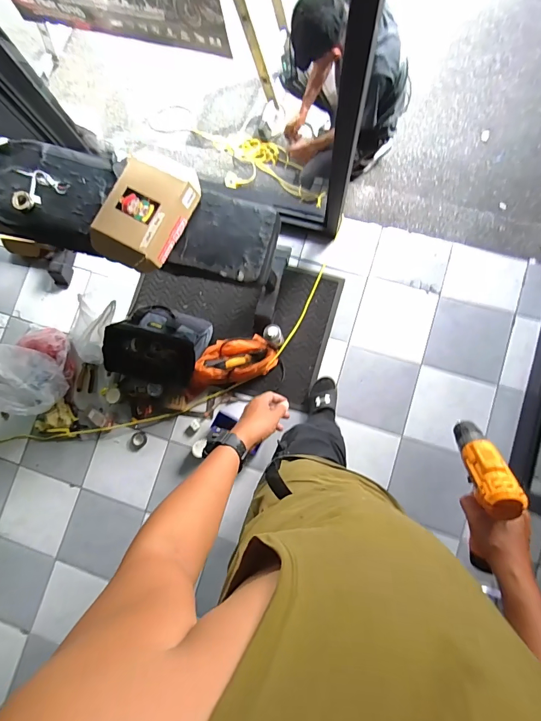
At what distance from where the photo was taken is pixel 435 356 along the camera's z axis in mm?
1464

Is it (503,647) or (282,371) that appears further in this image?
(282,371)

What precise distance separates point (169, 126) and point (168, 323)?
1316 mm

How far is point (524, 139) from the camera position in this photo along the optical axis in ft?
6.136

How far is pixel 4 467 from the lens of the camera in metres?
1.572

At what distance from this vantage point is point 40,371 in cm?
146.3

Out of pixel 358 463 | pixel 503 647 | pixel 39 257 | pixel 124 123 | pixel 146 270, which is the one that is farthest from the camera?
pixel 124 123

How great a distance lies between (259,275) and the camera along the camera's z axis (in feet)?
3.630

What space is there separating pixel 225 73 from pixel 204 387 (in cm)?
180.0

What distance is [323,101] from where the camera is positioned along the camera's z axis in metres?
1.691

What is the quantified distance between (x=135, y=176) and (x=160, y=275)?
1.739 ft

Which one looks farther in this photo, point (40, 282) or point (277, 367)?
point (40, 282)

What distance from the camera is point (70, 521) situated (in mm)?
1513

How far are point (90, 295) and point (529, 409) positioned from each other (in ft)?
5.721

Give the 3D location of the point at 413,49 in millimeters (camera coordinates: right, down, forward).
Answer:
(817, -1772, 2065)

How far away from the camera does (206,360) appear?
1.458 metres

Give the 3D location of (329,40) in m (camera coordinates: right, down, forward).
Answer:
(0.191, -1.043, 1.182)

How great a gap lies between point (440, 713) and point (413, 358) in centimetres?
138.7

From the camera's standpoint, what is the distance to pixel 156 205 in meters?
1.090

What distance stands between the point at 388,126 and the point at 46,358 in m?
1.789

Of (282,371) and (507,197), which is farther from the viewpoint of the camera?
(507,197)

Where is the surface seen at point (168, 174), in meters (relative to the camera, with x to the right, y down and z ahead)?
(-0.307, -0.558, 1.088)

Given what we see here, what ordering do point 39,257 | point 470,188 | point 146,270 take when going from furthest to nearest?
1. point 470,188
2. point 39,257
3. point 146,270
